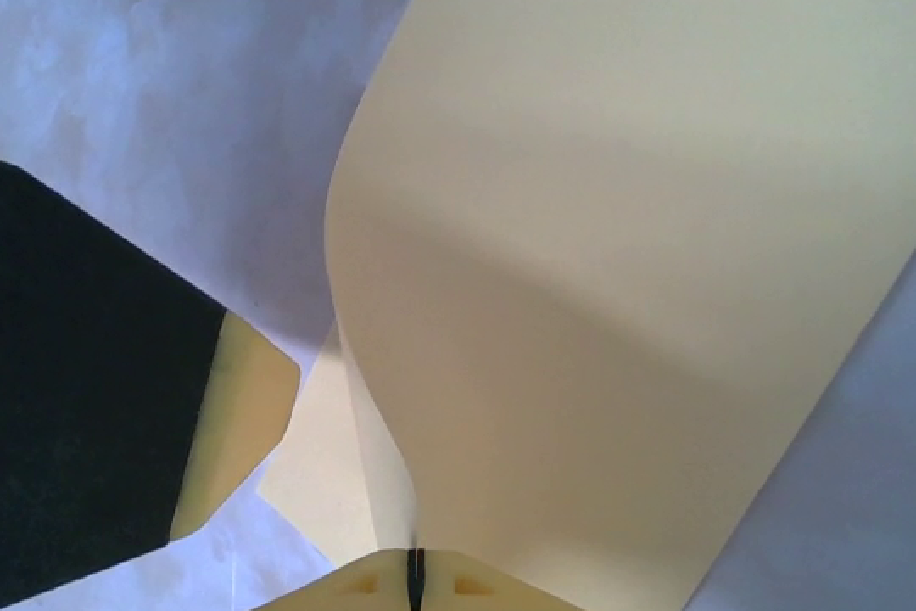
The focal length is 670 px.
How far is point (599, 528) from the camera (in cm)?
12.5
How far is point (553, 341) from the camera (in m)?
0.131
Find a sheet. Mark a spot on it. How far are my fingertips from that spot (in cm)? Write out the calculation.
Where the fingertips would meet: pixel (418, 587), depth ~ 9.3 cm
Sheet: pixel (635, 260), depth ~ 12.4 cm
Ahead = object depth - fingertip depth = 12.4 - 9.3 = 3.1 cm
Right of the fingertips ~ 4.1 cm
Down from the fingertips ~ -4.9 cm
Distance = sqrt(ahead**2 + right**2 + down**2) = sqrt(3.1**2 + 4.1**2 + (-4.9)**2) = 7.1 cm
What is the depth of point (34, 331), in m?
0.080
